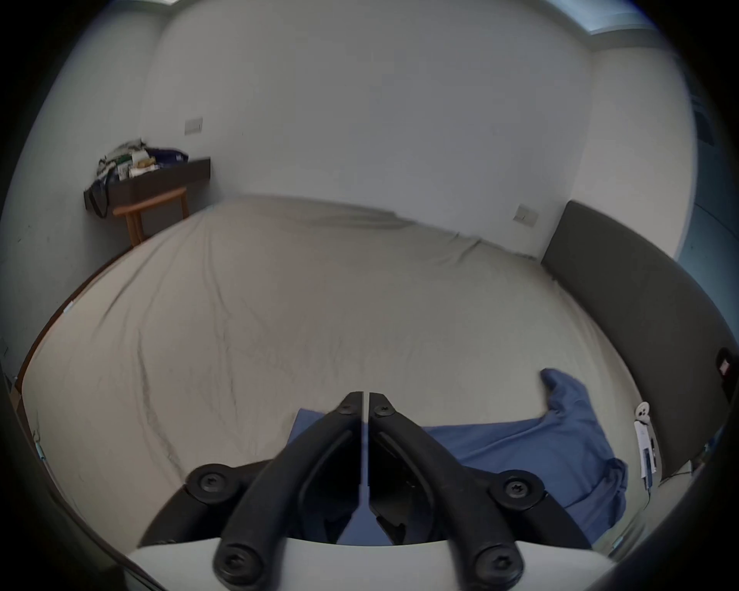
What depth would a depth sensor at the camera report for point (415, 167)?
1007 mm

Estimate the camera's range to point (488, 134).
839 mm

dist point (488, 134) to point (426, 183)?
464 mm

